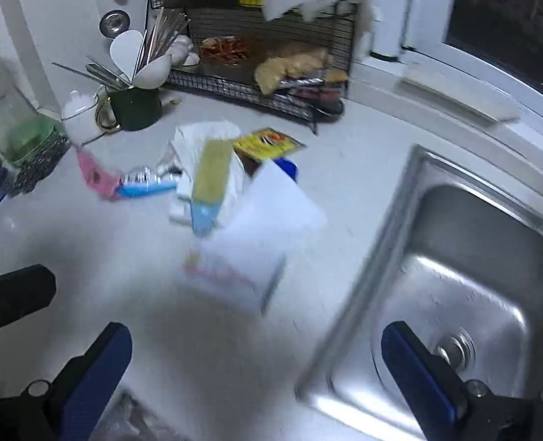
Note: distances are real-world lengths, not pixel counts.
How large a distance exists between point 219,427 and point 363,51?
0.565 m

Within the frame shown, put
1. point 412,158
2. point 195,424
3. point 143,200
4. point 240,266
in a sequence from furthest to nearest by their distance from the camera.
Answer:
point 412,158, point 143,200, point 240,266, point 195,424

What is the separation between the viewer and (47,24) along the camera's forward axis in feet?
1.017

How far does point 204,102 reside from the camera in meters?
0.497

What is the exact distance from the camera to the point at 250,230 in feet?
1.057

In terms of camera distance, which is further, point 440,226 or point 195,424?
point 440,226

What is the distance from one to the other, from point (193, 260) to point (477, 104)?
48.5 cm

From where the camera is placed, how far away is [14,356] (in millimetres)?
213

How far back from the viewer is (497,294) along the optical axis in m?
0.445

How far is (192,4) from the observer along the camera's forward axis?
41.5 cm

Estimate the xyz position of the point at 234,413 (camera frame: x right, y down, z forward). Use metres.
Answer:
(-0.029, 0.157, 0.207)

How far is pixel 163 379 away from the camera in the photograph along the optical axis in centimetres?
22.1

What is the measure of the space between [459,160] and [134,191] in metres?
0.486

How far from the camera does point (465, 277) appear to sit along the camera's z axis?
473 mm

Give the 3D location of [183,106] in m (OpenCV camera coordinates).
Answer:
(-0.155, -0.205, 0.491)

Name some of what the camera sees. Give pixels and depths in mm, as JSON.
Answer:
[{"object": "yellow packet", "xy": [268, 143], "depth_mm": 392}, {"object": "white paper sheet", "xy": [271, 205], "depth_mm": 343}, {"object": "steel sink", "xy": [476, 289], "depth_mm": 463}, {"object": "pink wrapper", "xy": [94, 175], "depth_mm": 302}, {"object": "blue tube wrapper", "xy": [147, 187], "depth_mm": 343}]

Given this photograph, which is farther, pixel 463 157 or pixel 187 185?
pixel 463 157

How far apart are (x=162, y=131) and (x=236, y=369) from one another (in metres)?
0.375
